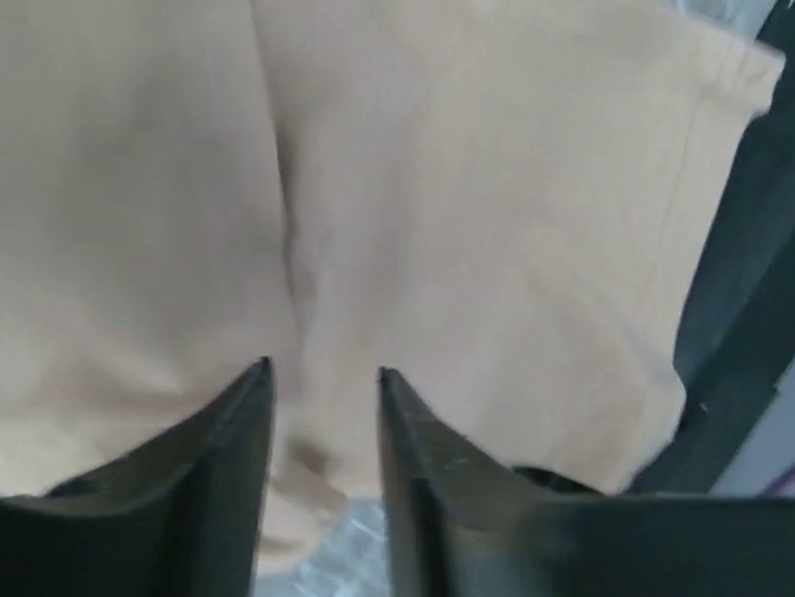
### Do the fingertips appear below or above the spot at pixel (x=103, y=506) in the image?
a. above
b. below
a.

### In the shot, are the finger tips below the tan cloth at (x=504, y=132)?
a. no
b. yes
b.

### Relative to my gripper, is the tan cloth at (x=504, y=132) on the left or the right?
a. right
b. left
a.

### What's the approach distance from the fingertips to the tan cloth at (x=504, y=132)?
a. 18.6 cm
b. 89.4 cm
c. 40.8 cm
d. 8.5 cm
d.

